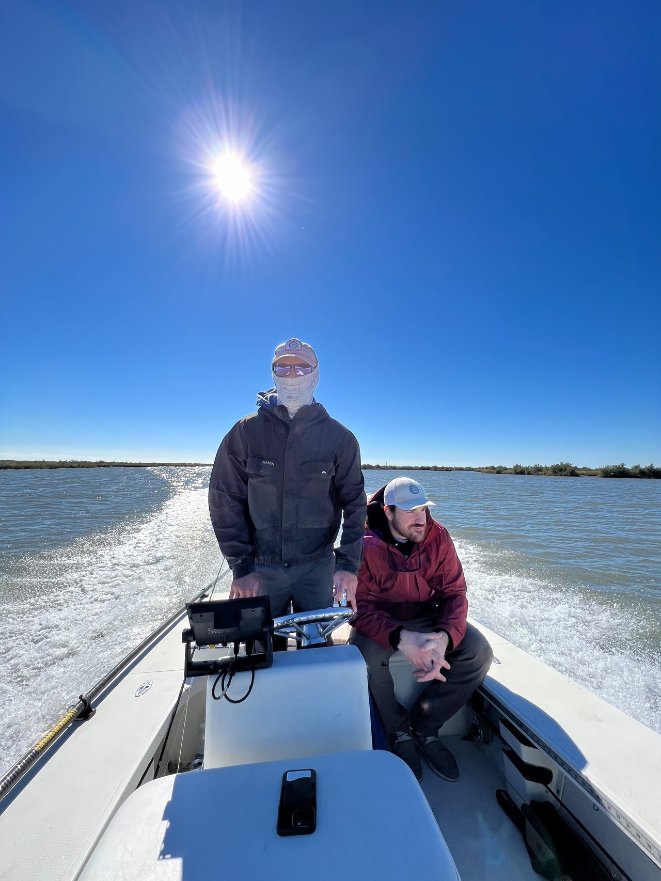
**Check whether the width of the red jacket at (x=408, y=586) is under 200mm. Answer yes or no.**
No

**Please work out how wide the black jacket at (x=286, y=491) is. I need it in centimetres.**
Approx. 59.8cm

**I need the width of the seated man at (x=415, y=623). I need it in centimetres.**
Approx. 45.5cm

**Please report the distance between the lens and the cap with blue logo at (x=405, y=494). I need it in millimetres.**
Approx. 1835mm

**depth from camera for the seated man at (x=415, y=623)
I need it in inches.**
Approx. 72.6in

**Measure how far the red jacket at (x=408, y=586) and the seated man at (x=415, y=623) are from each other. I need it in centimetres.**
Approx. 15.7cm

